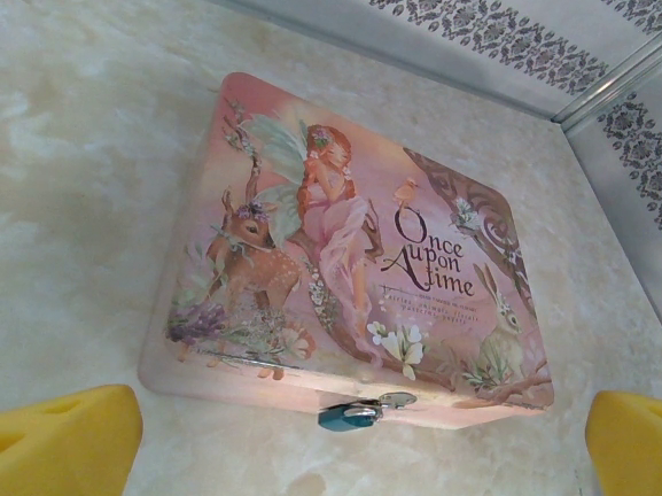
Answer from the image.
Input: How far in front of the tool tip does the pink illustrated box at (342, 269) sit along the approach axis, ignoring sideways offset?
[a] 227 millimetres
[b] 96 millimetres
[c] 148 millimetres
[d] 63 millimetres
Output: c
Input: Side offset from my fingertips to the pink illustrated box? [mm]
Output: left 11 millimetres
